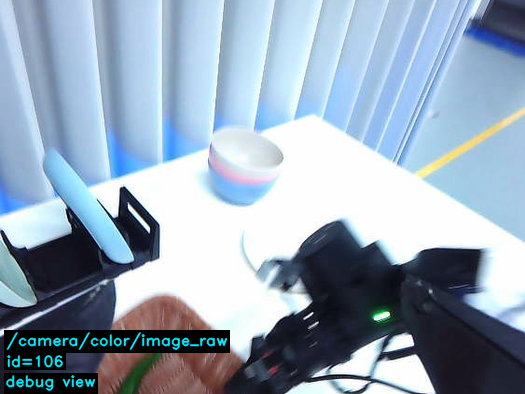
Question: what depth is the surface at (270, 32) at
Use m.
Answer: Estimated at 1.007 metres.

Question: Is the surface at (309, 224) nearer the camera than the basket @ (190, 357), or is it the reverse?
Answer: The basket @ (190, 357).

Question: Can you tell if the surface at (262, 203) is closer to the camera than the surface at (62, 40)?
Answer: nope

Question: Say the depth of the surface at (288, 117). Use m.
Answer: Somewhere near 1.217 metres.

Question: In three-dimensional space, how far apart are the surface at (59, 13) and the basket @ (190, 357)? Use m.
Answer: About 0.548 metres.

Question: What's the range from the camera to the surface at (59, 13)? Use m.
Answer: Depth: 0.660 metres.

